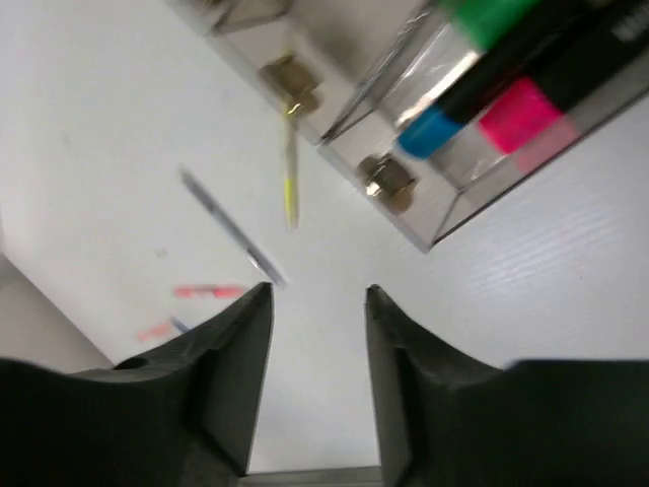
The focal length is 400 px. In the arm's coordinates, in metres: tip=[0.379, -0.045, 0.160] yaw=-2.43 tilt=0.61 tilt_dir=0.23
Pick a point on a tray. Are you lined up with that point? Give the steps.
Tray: pixel (434, 199)
Spot straight below the gripper: (443, 163)
Gap right in the image: about 0.005 m, ignoring height (the point only appears left of the landing spot because of the viewpoint)
Gap up in the image: about -0.013 m
Image right, in the arm's axes = (cos(yaw), sin(yaw)) = (cos(-2.43), sin(-2.43)) = (-0.757, -0.653)
Image up, in the arm's axes = (-sin(yaw), cos(yaw)) = (0.653, -0.757)
Move = gap right * image right + gap up * image up = 0.005 * (-0.757, -0.653) + (-0.013) * (0.653, -0.757) = (-0.012, 0.007) m
Target = tip + move = (0.379, -0.045) + (-0.012, 0.007) = (0.367, -0.038) m
Length of the move = sqrt((-0.012)^2 + 0.007^2) = 0.014 m
Lined up (within 0.02 m)? 0.014 < 0.02, so yes
